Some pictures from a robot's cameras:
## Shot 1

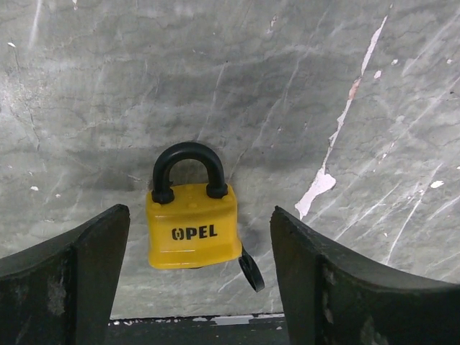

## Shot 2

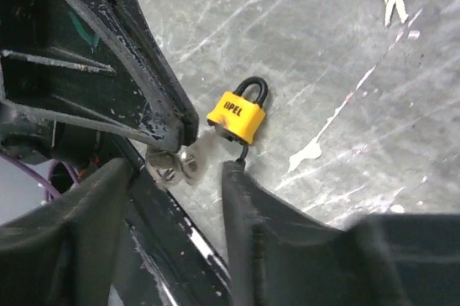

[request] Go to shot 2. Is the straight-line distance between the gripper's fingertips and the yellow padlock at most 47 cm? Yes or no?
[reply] yes
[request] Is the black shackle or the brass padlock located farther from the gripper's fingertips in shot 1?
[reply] the black shackle
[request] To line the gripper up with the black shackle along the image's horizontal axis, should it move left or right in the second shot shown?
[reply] right
